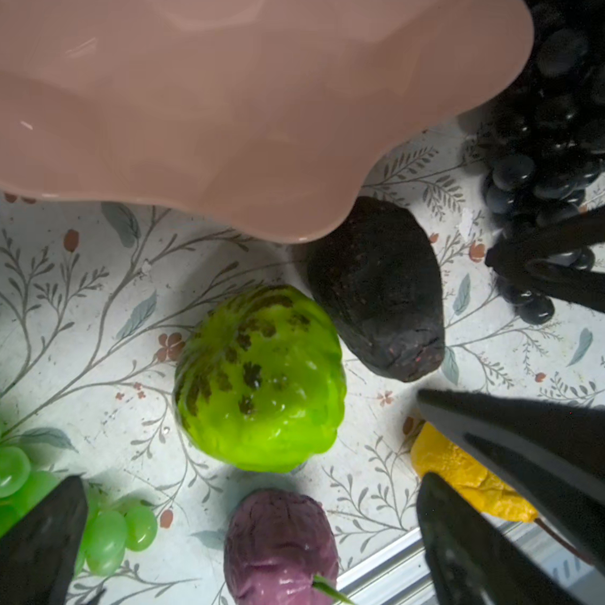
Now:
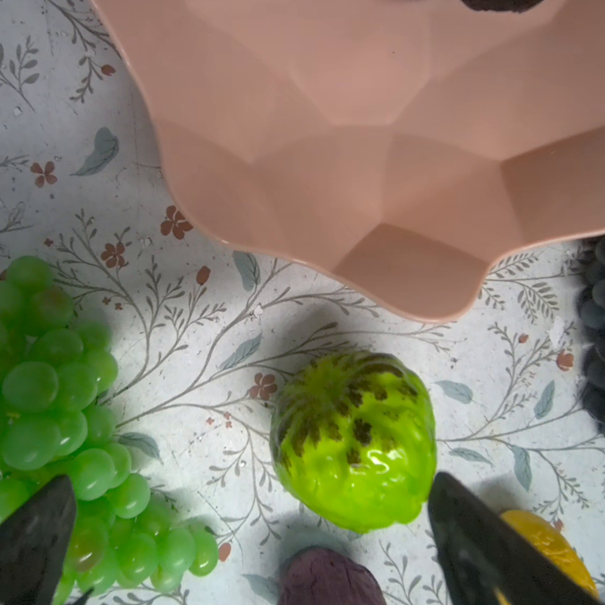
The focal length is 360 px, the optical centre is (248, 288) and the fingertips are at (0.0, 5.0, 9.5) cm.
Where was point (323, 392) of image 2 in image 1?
[217, 341]
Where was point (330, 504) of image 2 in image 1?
[235, 455]
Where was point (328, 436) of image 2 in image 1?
[219, 388]
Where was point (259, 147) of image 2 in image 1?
[86, 72]
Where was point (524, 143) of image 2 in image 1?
[397, 18]
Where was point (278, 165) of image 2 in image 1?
[116, 92]
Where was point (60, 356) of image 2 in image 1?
out of view
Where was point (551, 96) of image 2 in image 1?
out of view
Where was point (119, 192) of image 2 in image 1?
out of view
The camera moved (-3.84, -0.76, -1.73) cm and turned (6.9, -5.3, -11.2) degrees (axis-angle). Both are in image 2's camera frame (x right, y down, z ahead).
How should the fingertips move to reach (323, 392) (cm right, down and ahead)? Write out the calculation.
Same point in image 1: (217, 341)
Lens distortion: small
Corrected for the turn = (217, 341) rotated by (-6.9, 5.3, 11.2) degrees = (236, 382)
Parallax in x = 236 − 323 = -87 px
Pixels from centre = 236 − 248 = -12 px
Depth = (focal length × move right − pixels from centre × move ahead) / parallax = (360 × (-3.84) − (-12) × (-1.73)) / (-87) = (-1382.4 − 20.76) / (-87) = -1403.16 / (-87) = 16.1 cm
Right of the camera ≈ 3.3 cm
Down from the camera ≈ 4.4 cm
Offset = (right, down, depth) − fingertips = (3.3, 4.4, 16.1) − (0.0, 5.0, 9.5) = (3.3, -0.6, 6.6) cm
Between the fingers? no
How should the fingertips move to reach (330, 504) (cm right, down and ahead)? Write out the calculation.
Same point in image 1: (235, 455)
Lens distortion: small
Corrected for the turn = (235, 455) rotated by (-6.9, 5.3, 11.2) degrees = (230, 507)
Parallax in x = 230 − 330 = -100 px
Pixels from centre = 230 − 248 = -18 px
Depth = (focal length × move right − pixels from centre × move ahead) / parallax = (360 × (-3.84) − (-18) × (-1.73)) / (-100) = (-1382.4 − 31.14) / (-100) = -1413.54 / (-100) = 14.1 cm
Right of the camera ≈ 3.2 cm
Down from the camera ≈ 8.0 cm
Offset = (right, down, depth) − fingertips = (3.2, 8.0, 14.1) − (0.0, 5.0, 9.5) = (3.2, 3.0, 4.6) cm
Between the fingers? no
